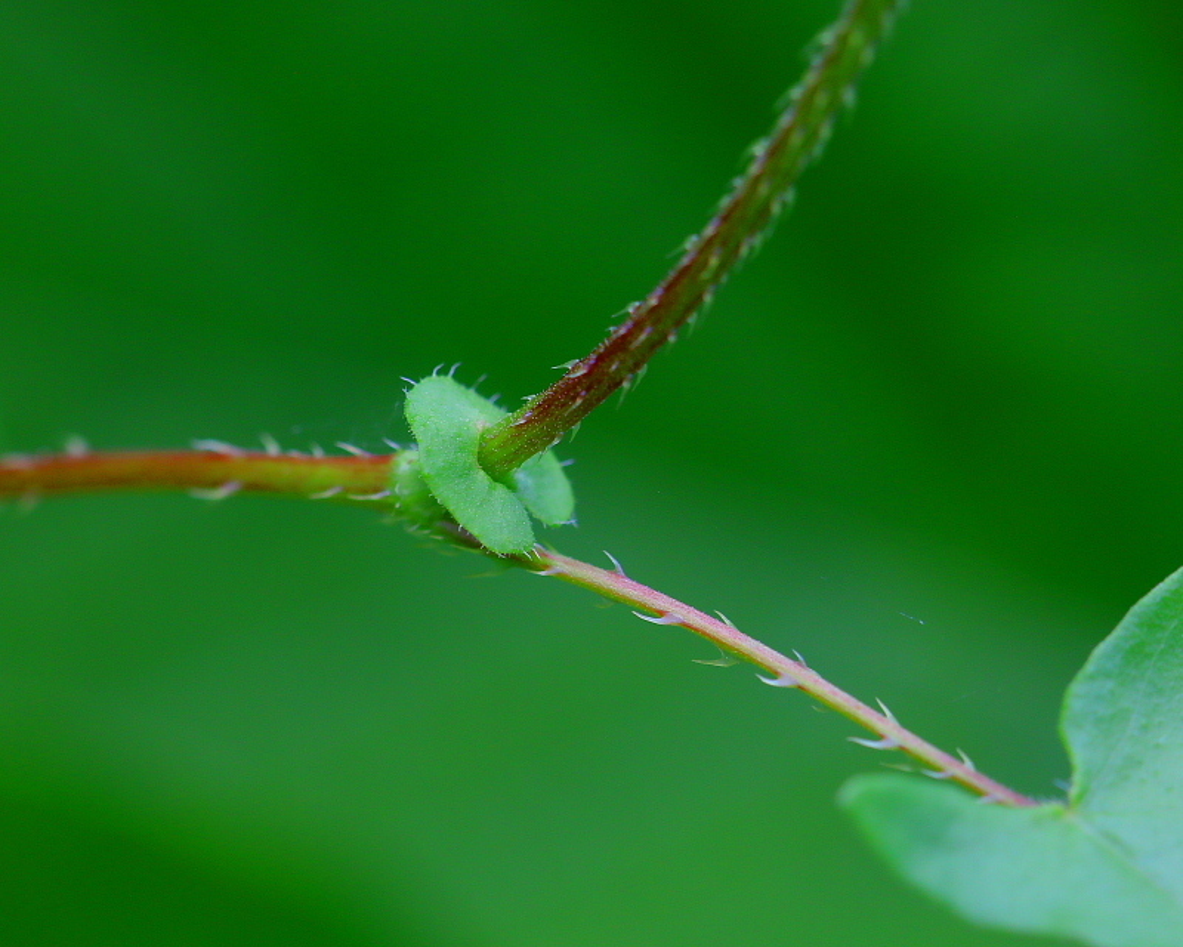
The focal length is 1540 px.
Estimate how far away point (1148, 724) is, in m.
0.06
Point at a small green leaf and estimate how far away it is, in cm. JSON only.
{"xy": [465, 477], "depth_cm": 6.3}
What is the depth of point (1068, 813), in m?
0.06
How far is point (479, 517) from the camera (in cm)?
6.2
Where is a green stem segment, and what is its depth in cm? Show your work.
Pixel: (777, 668)
Edges: (537, 548), (1034, 801)
Apparent size = sqrt((1034 - 537)**2 + (801 - 548)**2) = 558 px
Actual size ~ 2.2 cm
Depth = focal length * actual size / apparent size = 1540 * 2.2 / 558 = 6.1 cm
